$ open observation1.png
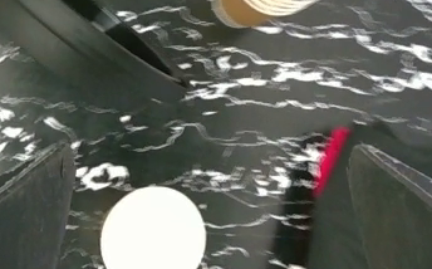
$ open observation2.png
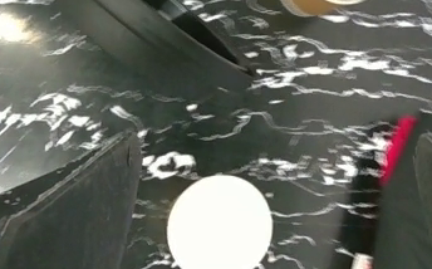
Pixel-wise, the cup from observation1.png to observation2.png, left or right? Right.
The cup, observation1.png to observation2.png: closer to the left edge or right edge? Right edge.
